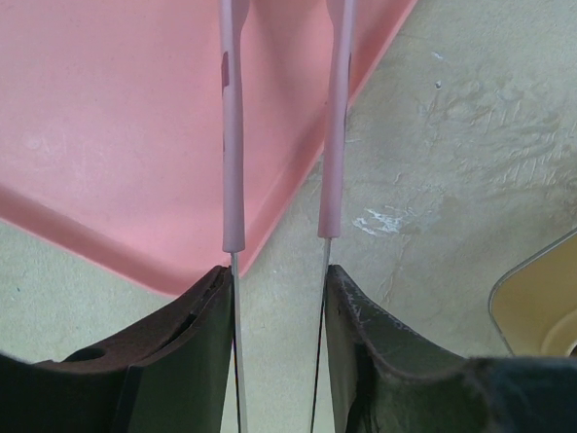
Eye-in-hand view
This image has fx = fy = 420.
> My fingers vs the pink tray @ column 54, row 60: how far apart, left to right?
left: 9.5 centimeters
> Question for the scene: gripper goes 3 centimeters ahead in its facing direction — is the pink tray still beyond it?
yes
